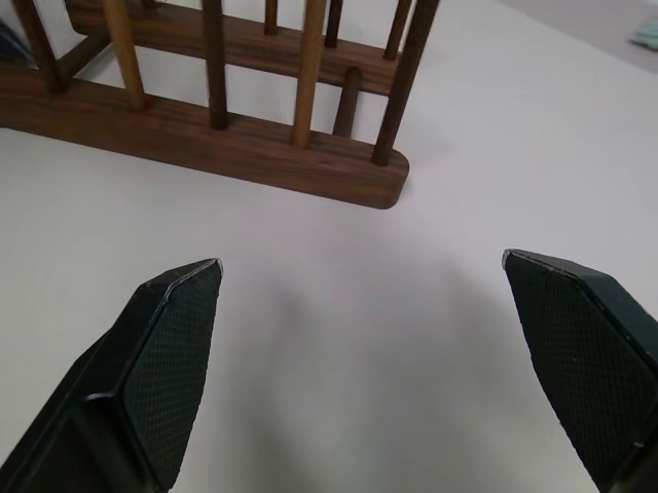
The distance between the lens and pixel (385, 433) is 13 centimetres.
The range from the camera to pixel (335, 351) is 14 centimetres.
The range from the camera to pixel (134, 323) is 7 centimetres.
From where the picture was taken, pixel (33, 111) is about 19 centimetres away.
From where the picture was taken, pixel (382, 437) is about 13 centimetres away.
